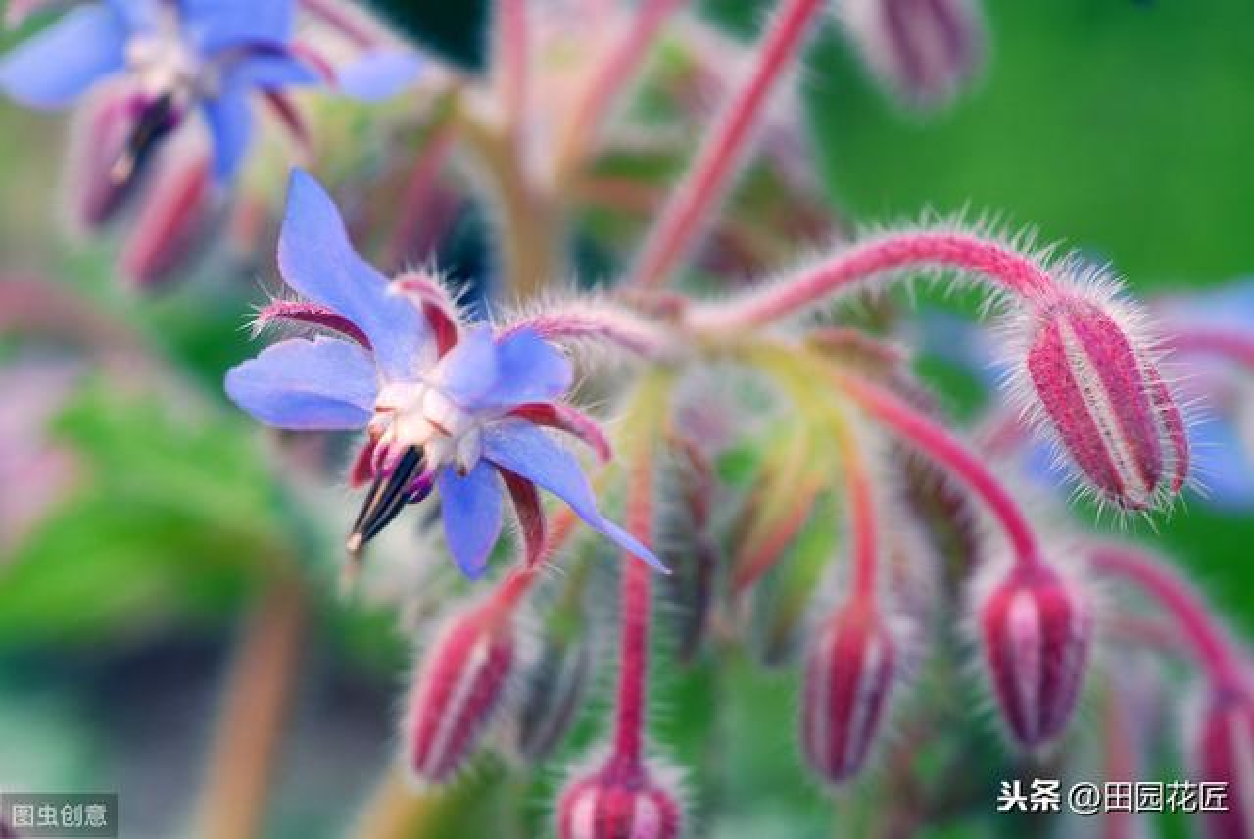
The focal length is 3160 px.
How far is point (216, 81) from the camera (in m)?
0.183
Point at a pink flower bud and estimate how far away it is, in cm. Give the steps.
Position in the image: (1108, 402)
Edge pixels: (1051, 302), (1162, 500)
Size in the image = sqrt((1162 - 1051)**2 + (500 - 302)**2) = 227 px
Real size ~ 1.1 cm
Depth = focal length * real size / size in the image = 3160 * 1.1 / 227 = 15.3 cm
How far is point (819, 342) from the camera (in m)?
0.182
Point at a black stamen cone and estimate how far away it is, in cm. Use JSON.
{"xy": [385, 498], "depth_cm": 15.8}
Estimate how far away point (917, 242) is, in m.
0.170
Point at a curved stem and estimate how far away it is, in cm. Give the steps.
Position in the image: (872, 269)
Edge pixels: (692, 308), (1029, 257)
Size in the image = sqrt((1029 - 692)**2 + (308 - 257)**2) = 341 px
Real size ~ 1.9 cm
Depth = focal length * real size / size in the image = 3160 * 1.9 / 341 = 17.6 cm
